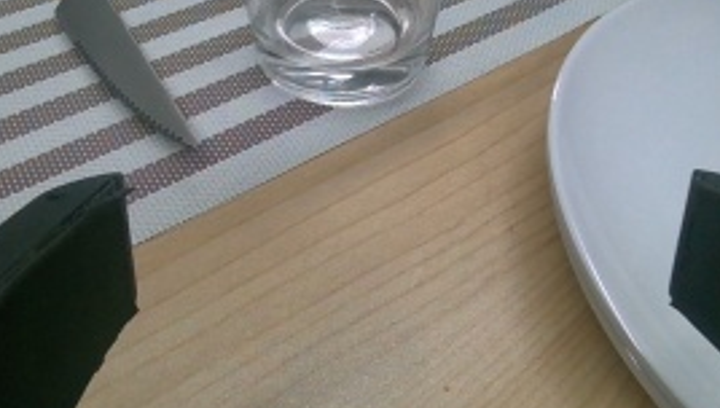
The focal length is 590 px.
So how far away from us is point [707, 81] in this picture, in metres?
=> about 0.204 metres
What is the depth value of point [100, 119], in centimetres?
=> about 19.1 centimetres
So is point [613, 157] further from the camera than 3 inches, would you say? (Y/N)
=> Y
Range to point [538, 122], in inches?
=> about 7.8 inches
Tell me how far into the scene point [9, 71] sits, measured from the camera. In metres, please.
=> about 0.202 metres
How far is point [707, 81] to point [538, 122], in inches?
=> about 2.5 inches
